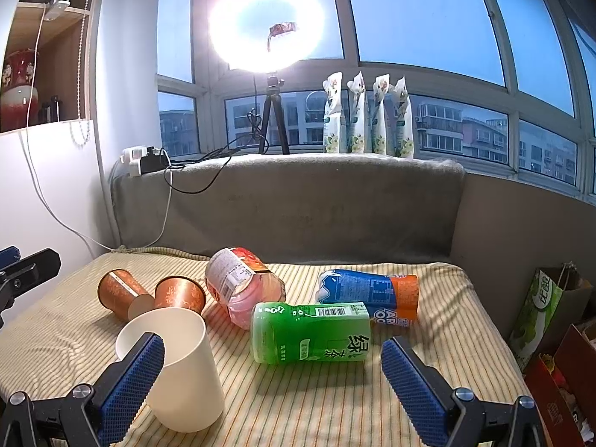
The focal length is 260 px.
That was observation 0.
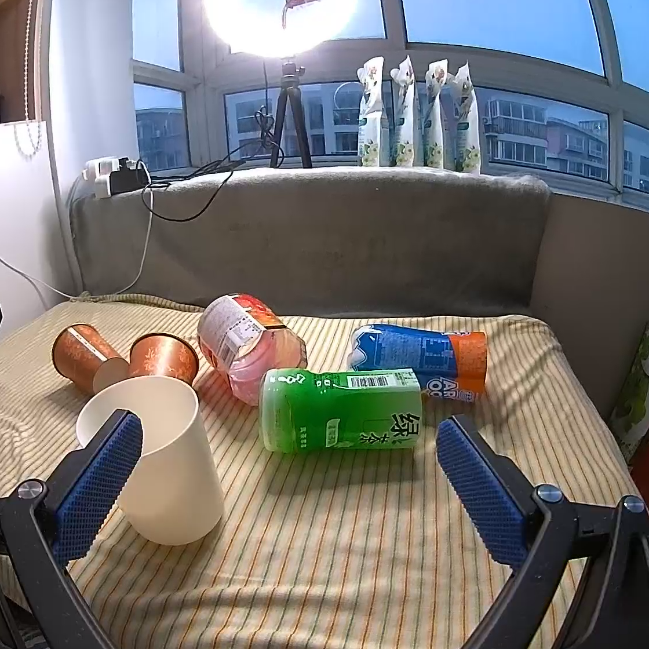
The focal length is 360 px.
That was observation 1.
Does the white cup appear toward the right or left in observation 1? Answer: left
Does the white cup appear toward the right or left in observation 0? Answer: left
